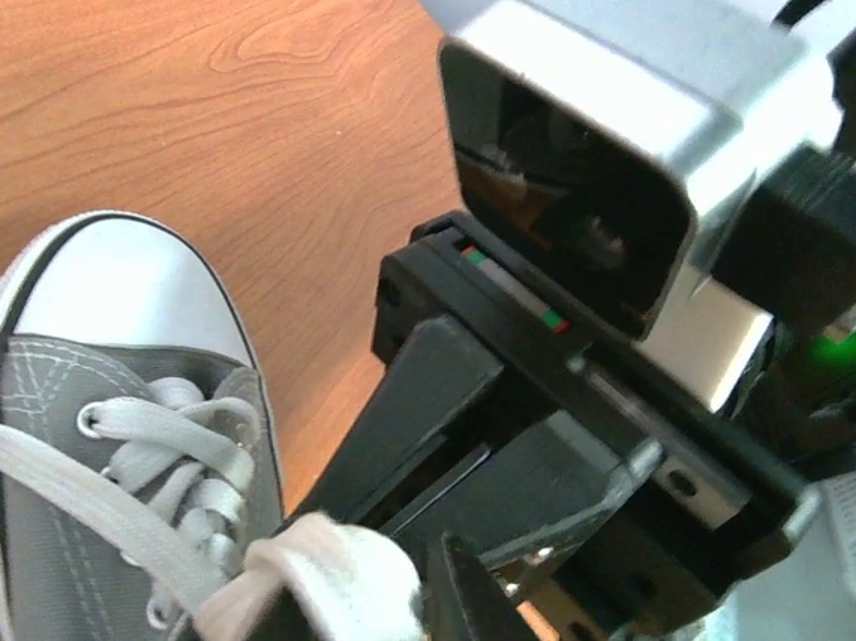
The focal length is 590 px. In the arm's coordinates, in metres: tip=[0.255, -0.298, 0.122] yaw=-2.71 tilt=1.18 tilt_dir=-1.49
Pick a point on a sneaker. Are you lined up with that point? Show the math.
Sneaker: pixel (98, 405)
Where the gripper would land if lowered straight down: (394, 573)
Gap right in the picture ≈ -0.040 m
Gap up in the picture ≈ 0.044 m
Picture right, in the arm's axes = (cos(yaw), sin(yaw)) = (cos(-2.71), sin(-2.71)) = (-0.908, -0.418)
Picture up, in the arm's axes = (-sin(yaw), cos(yaw)) = (0.418, -0.908)
Move = gap right × picture right + gap up × picture up = -0.040 × (-0.908, -0.418) + 0.044 × (0.418, -0.908) = (0.055, -0.023) m
New position = tip + move = (0.255, -0.298) + (0.055, -0.023) = (0.310, -0.321) m
Length of the move = √(0.055² + (-0.023)²) = 0.060 m
Lined up (within 0.02 m)? 0.060 ≥ 0.02, so no
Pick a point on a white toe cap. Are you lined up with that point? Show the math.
White toe cap: pixel (123, 285)
Where the gripper would land if lowered straight down: (394, 573)
Gap right in the picture ≈ -0.044 m
Gap up in the picture ≈ 0.087 m
Picture right, in the arm's axes = (cos(yaw), sin(yaw)) = (cos(-2.71), sin(-2.71)) = (-0.908, -0.418)
Picture up, in the arm's axes = (-sin(yaw), cos(yaw)) = (0.418, -0.908)
Move = gap right × picture right + gap up × picture up = -0.044 × (-0.908, -0.418) + 0.087 × (0.418, -0.908) = (0.076, -0.061) m
New position = tip + move = (0.255, -0.298) + (0.076, -0.061) = (0.331, -0.359) m
Length of the move = √(0.076² + (-0.061)²) = 0.097 m
Lined up (within 0.02 m)? 0.097 ≥ 0.02, so no
